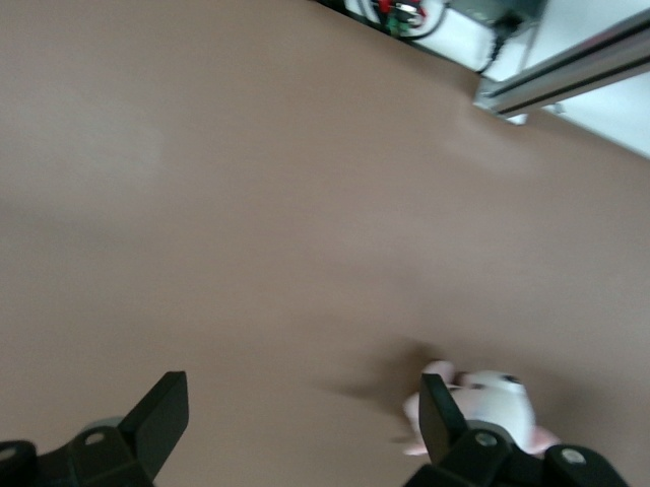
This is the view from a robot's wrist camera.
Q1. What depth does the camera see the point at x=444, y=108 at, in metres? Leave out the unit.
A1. 0.549

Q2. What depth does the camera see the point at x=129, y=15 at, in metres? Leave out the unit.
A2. 0.468

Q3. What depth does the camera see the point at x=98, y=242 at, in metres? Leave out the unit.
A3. 0.489

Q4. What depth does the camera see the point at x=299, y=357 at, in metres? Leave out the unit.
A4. 0.551

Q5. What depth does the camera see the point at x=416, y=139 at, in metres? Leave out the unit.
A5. 0.547

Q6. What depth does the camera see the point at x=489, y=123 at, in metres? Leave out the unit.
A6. 0.564

